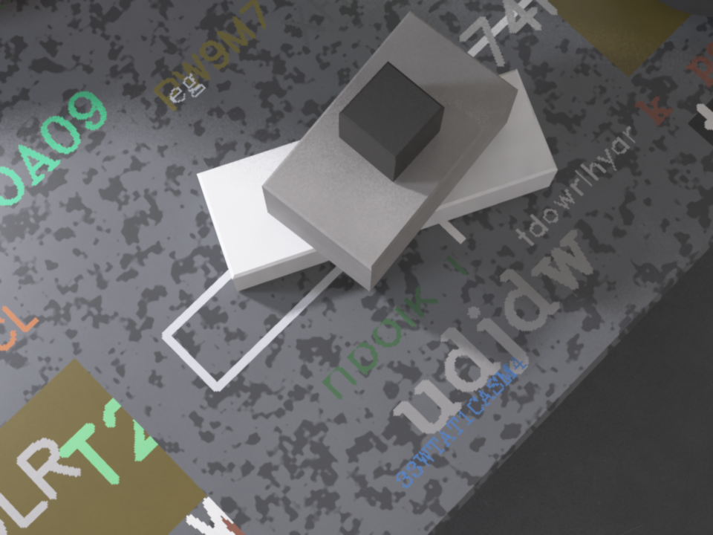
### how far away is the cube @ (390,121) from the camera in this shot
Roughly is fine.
about 39 centimetres

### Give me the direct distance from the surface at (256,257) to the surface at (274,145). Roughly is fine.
about 5 centimetres

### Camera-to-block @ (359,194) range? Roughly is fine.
about 41 centimetres

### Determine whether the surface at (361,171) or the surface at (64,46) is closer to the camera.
the surface at (361,171)

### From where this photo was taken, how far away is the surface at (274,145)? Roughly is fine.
about 47 centimetres

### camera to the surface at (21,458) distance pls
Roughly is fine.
about 45 centimetres

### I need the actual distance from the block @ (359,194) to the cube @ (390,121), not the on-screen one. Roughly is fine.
about 3 centimetres

